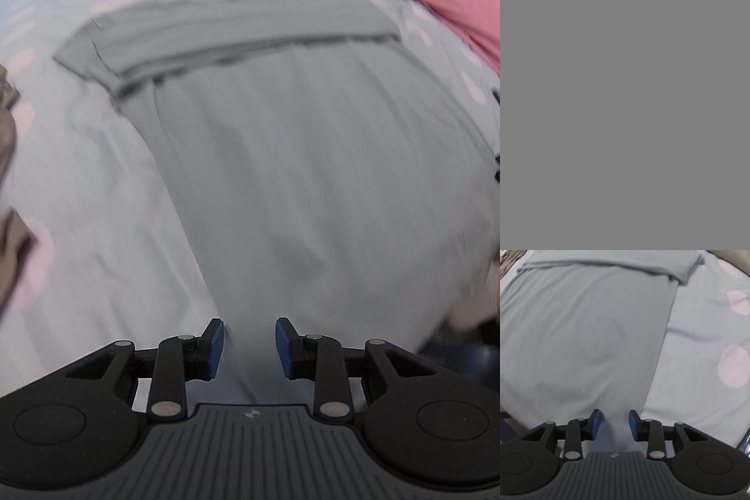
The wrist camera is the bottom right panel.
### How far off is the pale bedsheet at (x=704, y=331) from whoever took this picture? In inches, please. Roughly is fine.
The camera is 7 in from the pale bedsheet at (x=704, y=331).

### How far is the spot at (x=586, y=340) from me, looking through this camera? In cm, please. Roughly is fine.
I'd say 17 cm.

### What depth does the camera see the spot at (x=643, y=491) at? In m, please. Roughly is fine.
It's roughly 0.04 m from the lens.

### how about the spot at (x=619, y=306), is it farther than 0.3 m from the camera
no

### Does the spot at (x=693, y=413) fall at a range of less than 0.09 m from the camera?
no

